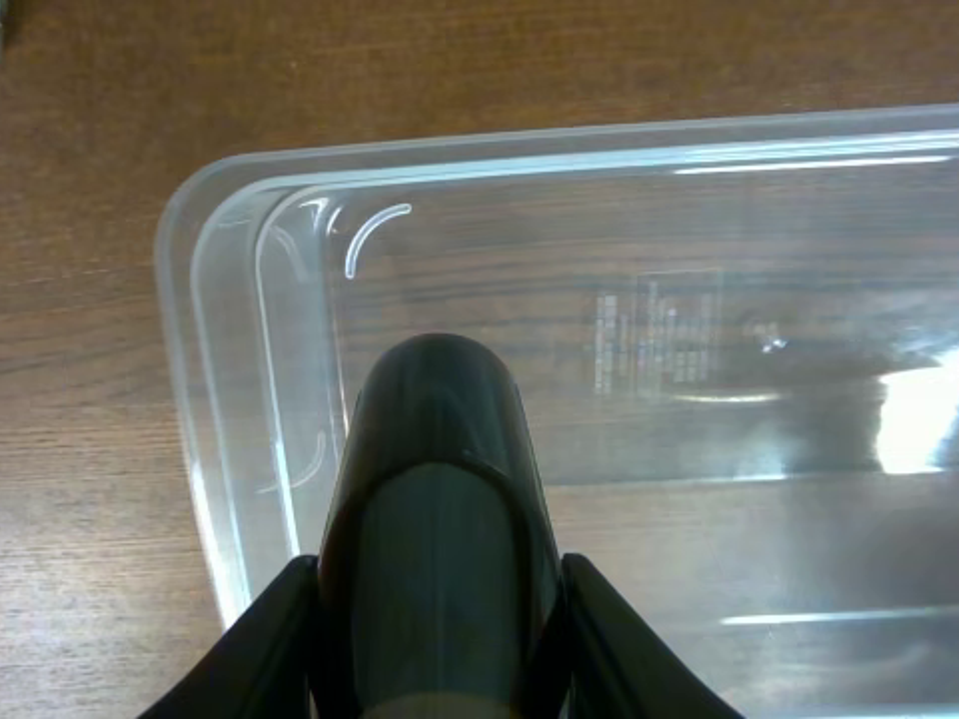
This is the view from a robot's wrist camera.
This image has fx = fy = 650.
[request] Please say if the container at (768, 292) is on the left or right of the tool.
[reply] Right.
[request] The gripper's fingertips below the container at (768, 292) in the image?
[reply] Yes.
